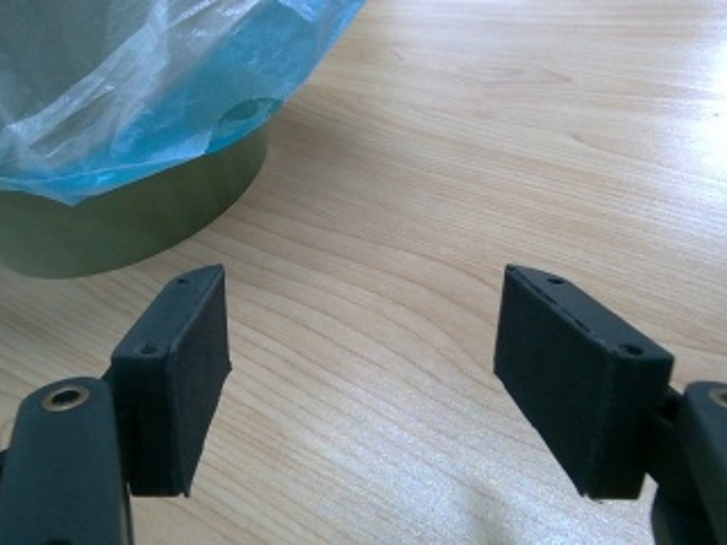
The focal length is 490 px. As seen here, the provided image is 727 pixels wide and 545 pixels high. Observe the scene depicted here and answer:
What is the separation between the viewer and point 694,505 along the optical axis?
6.5cm

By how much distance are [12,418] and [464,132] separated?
0.756 ft

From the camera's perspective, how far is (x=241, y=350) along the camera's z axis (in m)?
0.176

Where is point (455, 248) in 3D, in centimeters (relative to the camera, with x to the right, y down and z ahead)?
(3.6, -0.9, 19.8)

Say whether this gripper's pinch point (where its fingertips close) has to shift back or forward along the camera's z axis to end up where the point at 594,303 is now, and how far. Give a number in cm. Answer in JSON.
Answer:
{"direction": "back", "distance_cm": 2.5}

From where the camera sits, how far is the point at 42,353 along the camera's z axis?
0.608ft

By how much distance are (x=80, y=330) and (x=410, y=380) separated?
0.441 feet

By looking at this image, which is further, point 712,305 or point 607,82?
point 607,82

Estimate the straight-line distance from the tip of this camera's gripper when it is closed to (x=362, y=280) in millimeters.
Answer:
80

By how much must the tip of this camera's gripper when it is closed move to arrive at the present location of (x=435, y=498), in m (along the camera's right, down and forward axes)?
(0.021, 0.053, 0.023)

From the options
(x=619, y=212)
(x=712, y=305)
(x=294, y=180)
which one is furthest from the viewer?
(x=294, y=180)

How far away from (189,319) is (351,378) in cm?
9.3

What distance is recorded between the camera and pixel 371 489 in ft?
0.457

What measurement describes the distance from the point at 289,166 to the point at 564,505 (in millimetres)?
187

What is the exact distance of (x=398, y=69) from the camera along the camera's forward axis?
0.304 meters

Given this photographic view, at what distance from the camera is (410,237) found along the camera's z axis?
0.205 meters

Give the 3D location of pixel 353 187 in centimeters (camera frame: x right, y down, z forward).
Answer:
(-0.5, -4.0, 23.1)

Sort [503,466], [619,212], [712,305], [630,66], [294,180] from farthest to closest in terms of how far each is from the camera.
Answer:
[630,66]
[294,180]
[619,212]
[712,305]
[503,466]

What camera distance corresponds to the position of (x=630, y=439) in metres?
0.075

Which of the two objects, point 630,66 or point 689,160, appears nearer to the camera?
point 689,160

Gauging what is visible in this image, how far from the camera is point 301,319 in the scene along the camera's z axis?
18.3cm

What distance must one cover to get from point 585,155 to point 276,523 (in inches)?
7.66

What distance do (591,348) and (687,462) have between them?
0.018 m

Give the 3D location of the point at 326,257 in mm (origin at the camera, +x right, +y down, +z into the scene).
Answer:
(-16, -6, 203)

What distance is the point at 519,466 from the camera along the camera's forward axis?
0.458 ft

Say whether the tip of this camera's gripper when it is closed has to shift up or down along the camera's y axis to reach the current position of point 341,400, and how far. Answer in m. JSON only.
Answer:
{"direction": "down", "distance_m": 0.033}

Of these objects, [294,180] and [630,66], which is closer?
[294,180]
